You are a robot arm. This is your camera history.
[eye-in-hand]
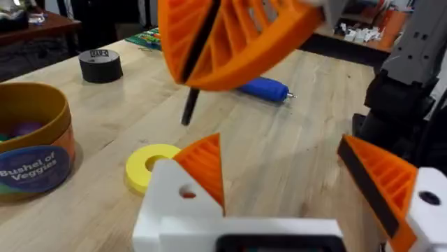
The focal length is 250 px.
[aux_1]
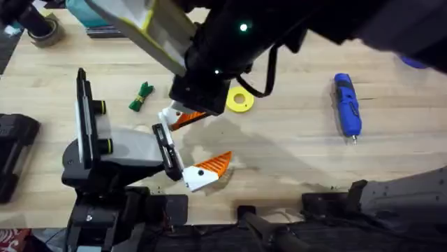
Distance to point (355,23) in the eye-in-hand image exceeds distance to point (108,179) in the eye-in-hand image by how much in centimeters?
Looks like 145.2 cm.

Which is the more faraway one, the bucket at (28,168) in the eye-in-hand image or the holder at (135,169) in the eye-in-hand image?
I think the holder.

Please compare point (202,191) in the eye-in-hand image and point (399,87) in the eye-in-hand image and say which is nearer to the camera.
Point (202,191) in the eye-in-hand image is closest.

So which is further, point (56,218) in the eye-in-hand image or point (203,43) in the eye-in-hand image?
Point (56,218) in the eye-in-hand image.

